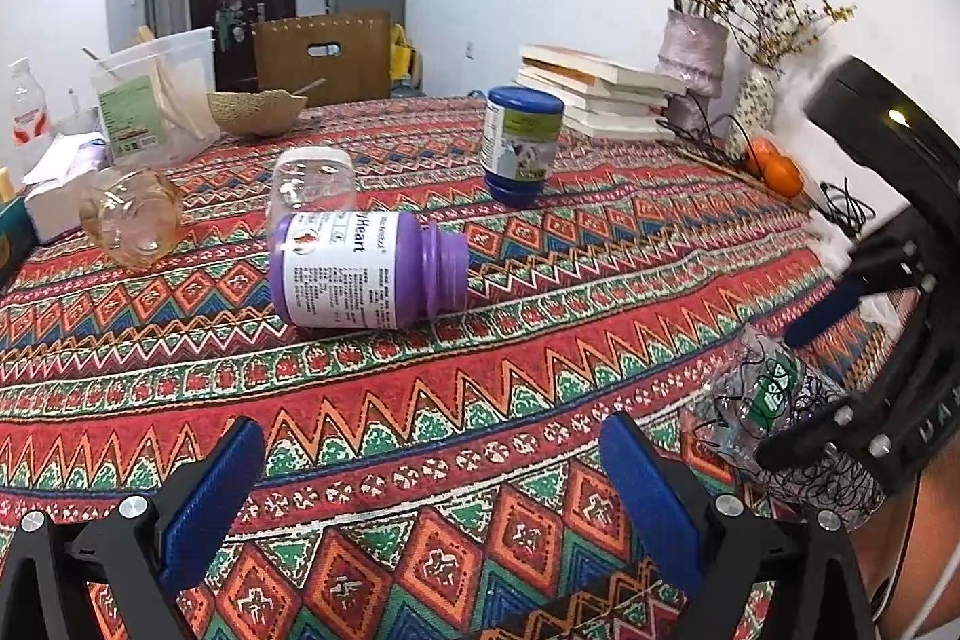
the purple bottle at (353, 269) width (real) ... 6 cm.
measured distance the purple bottle at (353, 269) to the blue-lidded jar at (522, 122) ... 19 cm.
closer to camera (the plastic tub at (161, 128) vs the blue-lidded jar at (522, 122)) ... The blue-lidded jar.
the purple bottle at (353, 269) len ... 10 cm.
distance camera to the purple bottle at (353, 269) ... 19 cm.
